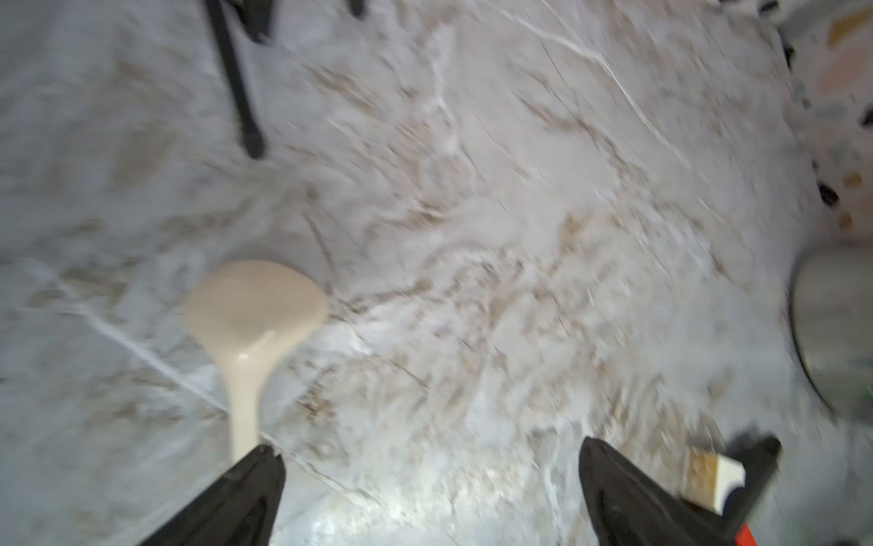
| L/R of the cream-white ladle-like spoon w.r.t. gripper | left |
| remaining fingertip advance to the cream-white ladle-like spoon | 11 centimetres |
